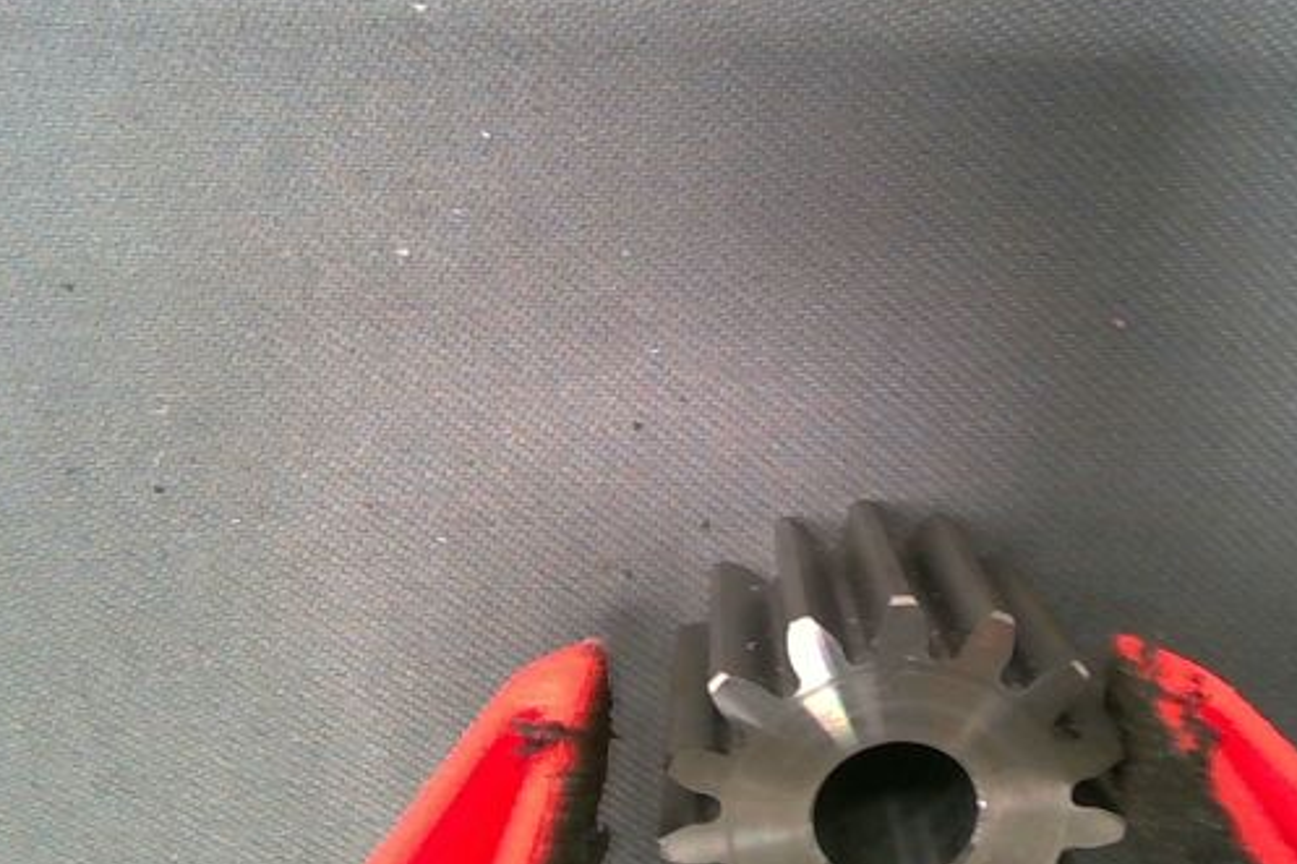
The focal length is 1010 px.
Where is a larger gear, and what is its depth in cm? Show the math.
Location: (885, 724)
Endpoints: (671, 739), (1101, 772)
Apparent size = √((1101 - 671)² + (772 - 739)²) = 431 px
True size ≈ 3.6 cm
Distance = focal length × true size / apparent size = 1010 × 3.6 / 431 = 8.4 cm
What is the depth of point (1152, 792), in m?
0.080
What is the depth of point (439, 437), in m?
0.103
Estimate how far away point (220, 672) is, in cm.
10.9
